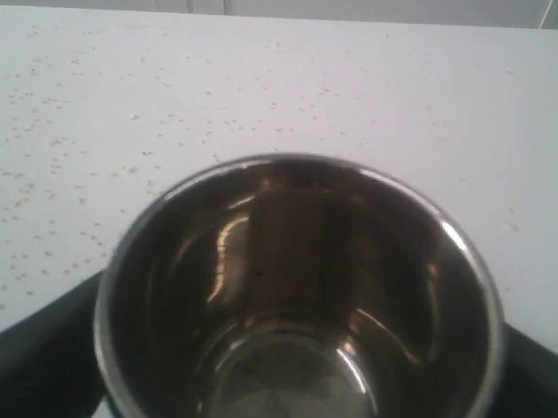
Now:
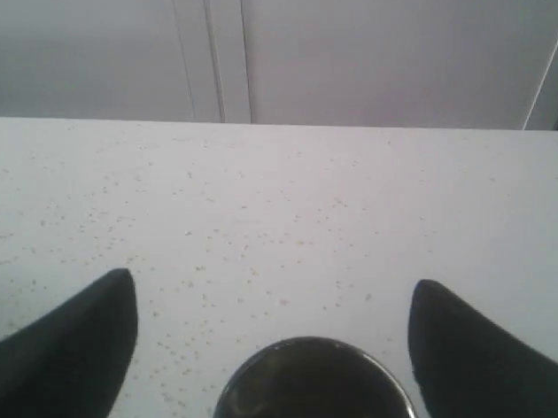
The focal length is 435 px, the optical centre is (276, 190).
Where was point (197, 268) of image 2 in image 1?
[143, 153]
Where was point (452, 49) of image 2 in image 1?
out of view
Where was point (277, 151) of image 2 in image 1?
[253, 41]
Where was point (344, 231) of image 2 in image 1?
[333, 119]
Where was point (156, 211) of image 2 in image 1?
[96, 94]
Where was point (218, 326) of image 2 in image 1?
hidden
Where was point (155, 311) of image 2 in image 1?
[82, 197]
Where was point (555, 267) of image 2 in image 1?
out of view
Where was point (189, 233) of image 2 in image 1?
[136, 117]
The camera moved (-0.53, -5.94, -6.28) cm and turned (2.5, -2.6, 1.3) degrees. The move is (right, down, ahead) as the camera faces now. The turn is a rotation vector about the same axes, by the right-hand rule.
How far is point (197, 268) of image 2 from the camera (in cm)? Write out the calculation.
Same point in image 1: (143, 153)
Lens distortion: small
Without the rotation = (143, 153) rotated by (-2.5, 2.6, -1.3) degrees = (164, 175)
Parallax in y = 175 − 268 = -93 px
Pixels from centre = 175 − 190 = -15 px
Depth = (focal length × move down − pixels from centre × move ahead) / parallax = (435 × (-5.94) − (-15) × (-6.28)) / (-93) = (-2583.9 − 94.2) / (-93) = -2678.1 / (-93) = 28.8 cm
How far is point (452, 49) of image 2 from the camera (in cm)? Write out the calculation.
Same point in image 1: out of view, so can't triangulate
Estimated depth ≈ 77.3 cm
